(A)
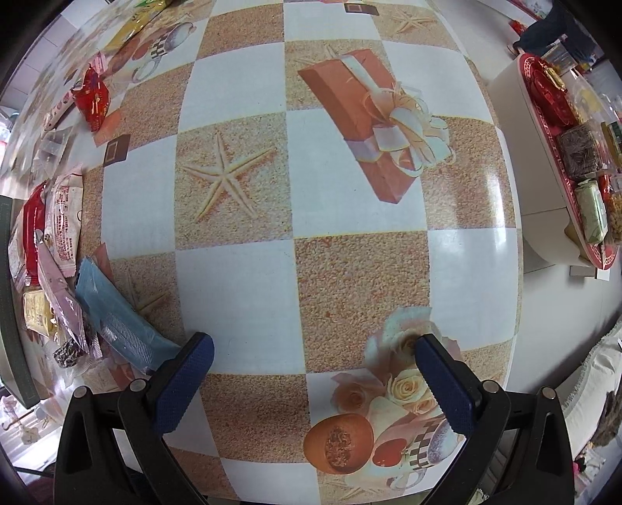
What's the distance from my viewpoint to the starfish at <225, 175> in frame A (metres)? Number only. 0.107
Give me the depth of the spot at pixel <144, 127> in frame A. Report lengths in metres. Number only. 0.104
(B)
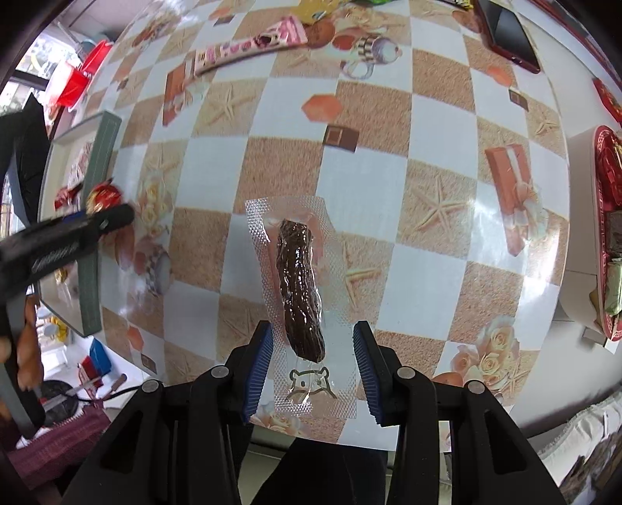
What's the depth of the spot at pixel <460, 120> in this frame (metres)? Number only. 0.146
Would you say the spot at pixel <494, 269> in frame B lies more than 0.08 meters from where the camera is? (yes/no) Yes
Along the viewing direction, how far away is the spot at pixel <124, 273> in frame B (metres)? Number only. 0.203
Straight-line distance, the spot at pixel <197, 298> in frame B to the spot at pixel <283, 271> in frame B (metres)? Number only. 0.124
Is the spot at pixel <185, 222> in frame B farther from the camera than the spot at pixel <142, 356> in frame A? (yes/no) Yes
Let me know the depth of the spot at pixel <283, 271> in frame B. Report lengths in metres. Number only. 0.106
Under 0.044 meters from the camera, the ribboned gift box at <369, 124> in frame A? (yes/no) No
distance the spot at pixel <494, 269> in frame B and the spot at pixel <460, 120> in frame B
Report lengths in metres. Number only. 0.128
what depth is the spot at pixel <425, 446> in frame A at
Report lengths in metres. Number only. 0.106
